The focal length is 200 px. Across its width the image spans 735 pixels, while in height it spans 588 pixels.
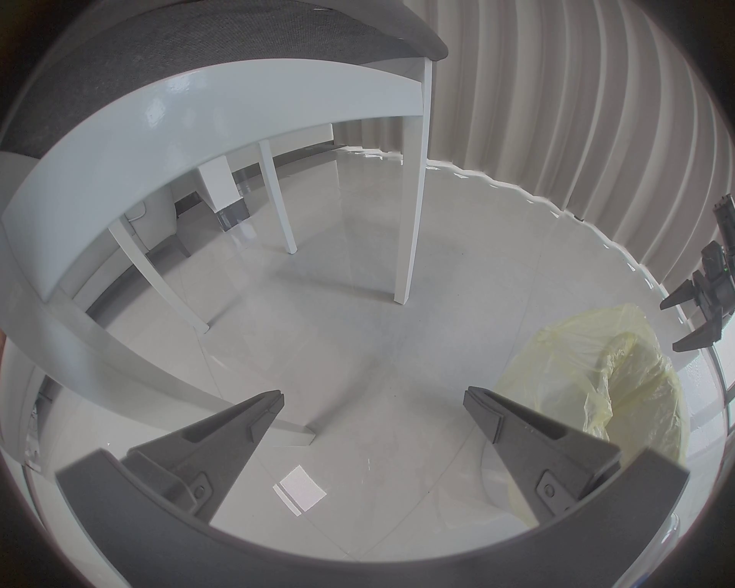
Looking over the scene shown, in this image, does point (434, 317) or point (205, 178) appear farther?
point (205, 178)

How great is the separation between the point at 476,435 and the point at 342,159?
1.695 m

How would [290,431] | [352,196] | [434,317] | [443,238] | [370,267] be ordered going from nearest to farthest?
[290,431] < [434,317] < [370,267] < [443,238] < [352,196]

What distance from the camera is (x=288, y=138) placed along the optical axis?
1.266m

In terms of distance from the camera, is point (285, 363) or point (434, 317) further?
point (434, 317)

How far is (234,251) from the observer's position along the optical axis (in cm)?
61.8

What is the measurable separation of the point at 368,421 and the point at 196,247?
0.913m

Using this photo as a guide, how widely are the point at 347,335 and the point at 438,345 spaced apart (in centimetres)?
18.4

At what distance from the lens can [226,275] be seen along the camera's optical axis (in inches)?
21.29

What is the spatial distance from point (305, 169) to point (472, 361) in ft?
4.869

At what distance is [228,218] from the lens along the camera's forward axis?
703 mm

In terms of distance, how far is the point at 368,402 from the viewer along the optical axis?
316mm

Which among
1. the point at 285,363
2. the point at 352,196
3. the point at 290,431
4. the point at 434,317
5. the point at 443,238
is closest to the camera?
the point at 290,431

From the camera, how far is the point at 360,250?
57.8 centimetres

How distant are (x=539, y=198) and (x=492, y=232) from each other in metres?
0.645

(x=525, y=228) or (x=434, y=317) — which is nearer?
(x=434, y=317)

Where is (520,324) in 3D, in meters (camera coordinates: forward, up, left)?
(0.394, -0.068, -0.358)

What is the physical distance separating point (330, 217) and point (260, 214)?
361 mm

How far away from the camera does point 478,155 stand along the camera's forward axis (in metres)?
0.951

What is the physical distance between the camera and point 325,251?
582 millimetres

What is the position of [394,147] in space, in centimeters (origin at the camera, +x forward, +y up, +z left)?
(127.8, 111.1, -19.7)

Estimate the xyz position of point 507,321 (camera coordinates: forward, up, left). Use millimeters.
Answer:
(400, -62, -324)

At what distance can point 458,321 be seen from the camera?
0.411 metres
